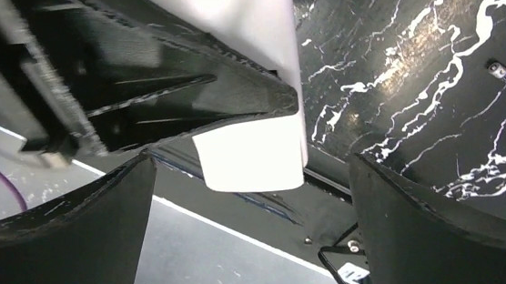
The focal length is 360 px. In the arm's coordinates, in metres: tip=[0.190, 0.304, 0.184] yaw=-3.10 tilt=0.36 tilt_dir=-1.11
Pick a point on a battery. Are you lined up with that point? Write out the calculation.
Battery: pixel (497, 68)
Going straight down, the gripper lands at: (258, 141)
Offset right in the image ≈ 0.170 m
Offset up in the image ≈ -0.020 m (as if seen from straight overhead; perspective puts the point's pixel above the landing spot)
Image right, in the arm's axes = (cos(yaw), sin(yaw)) = (cos(-3.10), sin(-3.10)) = (-0.999, -0.042)
Image up, in the arm's axes = (-sin(yaw), cos(yaw)) = (0.042, -0.999)
Move = offset right * image right + offset up * image up = 0.170 * (-0.999, -0.042) + (-0.020) * (0.042, -0.999) = (-0.171, 0.013) m
Target = tip + move = (0.190, 0.304) + (-0.171, 0.013) = (0.019, 0.317) m
Length of the move = sqrt((-0.171)^2 + 0.013^2) = 0.171 m
Lined up (within 0.02 m)? 0.171 >= 0.02, so no
